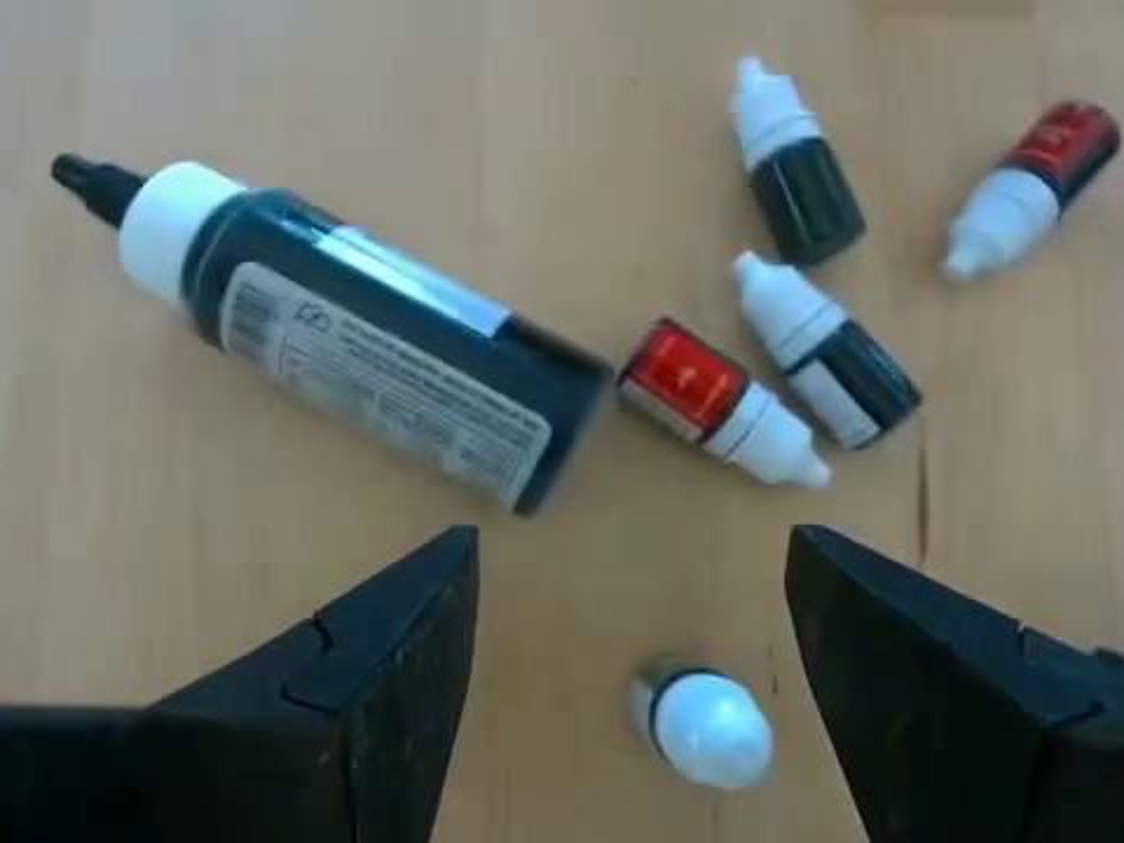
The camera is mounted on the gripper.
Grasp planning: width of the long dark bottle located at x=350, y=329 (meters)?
0.033 m
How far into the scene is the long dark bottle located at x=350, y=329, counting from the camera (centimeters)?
13.7 cm
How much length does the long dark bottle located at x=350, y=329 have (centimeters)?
12.1 cm
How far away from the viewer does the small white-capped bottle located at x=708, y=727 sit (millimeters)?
143 mm
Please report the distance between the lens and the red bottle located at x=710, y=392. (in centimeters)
15.6 cm
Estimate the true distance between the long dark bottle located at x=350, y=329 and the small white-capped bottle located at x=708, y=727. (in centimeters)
10.0 cm
